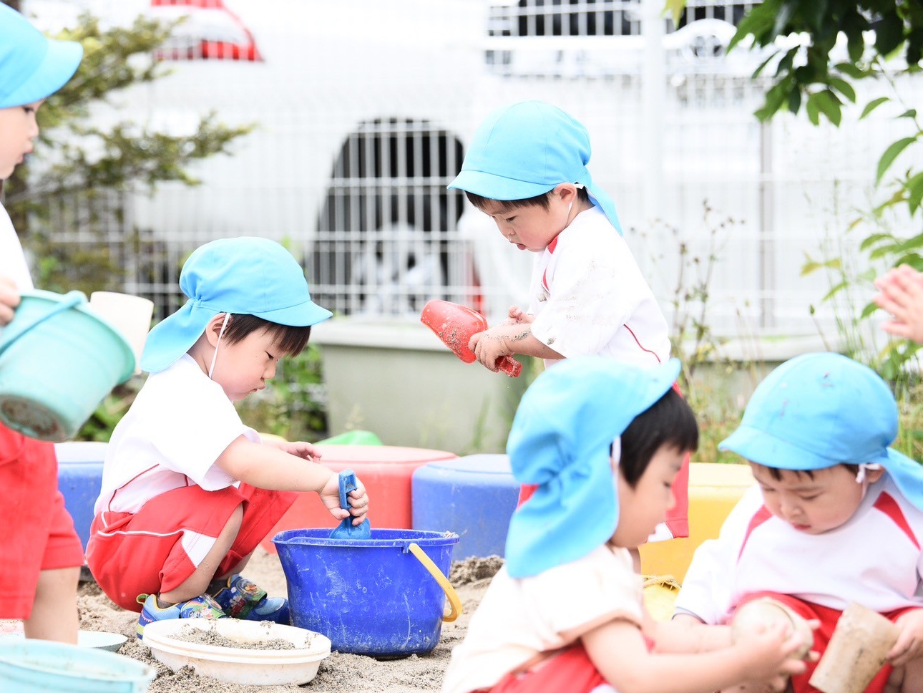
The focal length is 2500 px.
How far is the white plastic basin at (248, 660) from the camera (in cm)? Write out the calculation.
Edges: (142, 637), (327, 656)
Physical span ≈ 38.3 cm
Span in pixels = sqrt((327 - 142)^2 + (656 - 637)^2) = 186 px
Depth = focal length * physical span / span in pixels = 2500 * 38.3 / 186 = 514.8 cm
